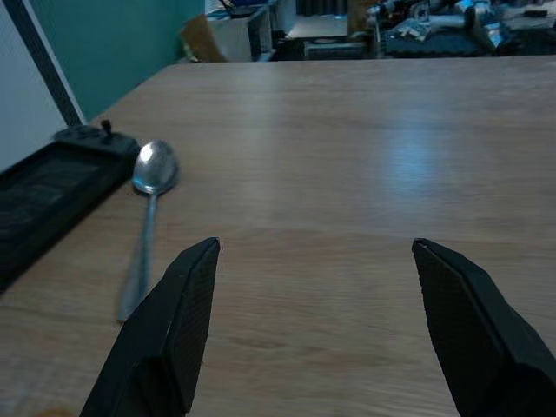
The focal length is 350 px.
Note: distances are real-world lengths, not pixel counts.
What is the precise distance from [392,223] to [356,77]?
0.291 m

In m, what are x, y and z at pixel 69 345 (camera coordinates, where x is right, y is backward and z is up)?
(-0.116, -0.196, -0.080)

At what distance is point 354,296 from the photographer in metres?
0.203

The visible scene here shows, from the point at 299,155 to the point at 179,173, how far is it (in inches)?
4.45

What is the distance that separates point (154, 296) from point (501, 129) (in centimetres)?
35.9

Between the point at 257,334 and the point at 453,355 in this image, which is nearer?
the point at 453,355

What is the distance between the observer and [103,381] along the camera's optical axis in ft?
0.193

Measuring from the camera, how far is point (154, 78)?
0.552 metres

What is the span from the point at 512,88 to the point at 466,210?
0.248 m

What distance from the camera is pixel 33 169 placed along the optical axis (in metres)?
0.303

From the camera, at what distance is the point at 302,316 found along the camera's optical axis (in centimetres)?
19.7

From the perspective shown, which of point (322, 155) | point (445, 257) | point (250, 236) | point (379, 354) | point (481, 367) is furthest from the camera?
point (322, 155)

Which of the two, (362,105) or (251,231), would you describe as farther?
(362,105)

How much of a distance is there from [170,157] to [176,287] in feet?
0.873

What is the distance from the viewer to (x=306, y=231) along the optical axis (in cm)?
24.9

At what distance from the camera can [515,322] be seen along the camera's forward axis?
0.069 metres

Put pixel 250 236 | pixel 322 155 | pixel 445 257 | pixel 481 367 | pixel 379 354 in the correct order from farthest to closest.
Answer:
pixel 322 155, pixel 250 236, pixel 379 354, pixel 445 257, pixel 481 367

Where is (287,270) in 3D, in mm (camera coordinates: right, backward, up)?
(7, -224, -42)

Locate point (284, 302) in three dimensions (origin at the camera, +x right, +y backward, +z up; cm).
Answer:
(0.5, -20.6, -5.8)

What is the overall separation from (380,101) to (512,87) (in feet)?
0.501

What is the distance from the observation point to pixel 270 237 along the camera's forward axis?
248 mm

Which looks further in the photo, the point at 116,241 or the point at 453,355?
the point at 116,241

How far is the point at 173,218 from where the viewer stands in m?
0.277
